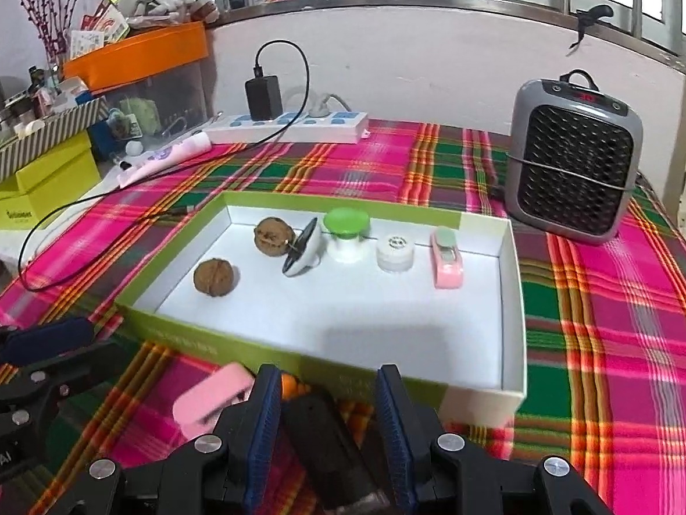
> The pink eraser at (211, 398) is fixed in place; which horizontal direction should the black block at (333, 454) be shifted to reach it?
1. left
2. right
1
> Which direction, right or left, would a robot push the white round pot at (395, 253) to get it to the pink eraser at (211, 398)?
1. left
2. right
1
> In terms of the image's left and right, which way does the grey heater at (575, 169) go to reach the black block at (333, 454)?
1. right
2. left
2
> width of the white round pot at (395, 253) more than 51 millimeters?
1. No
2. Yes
1
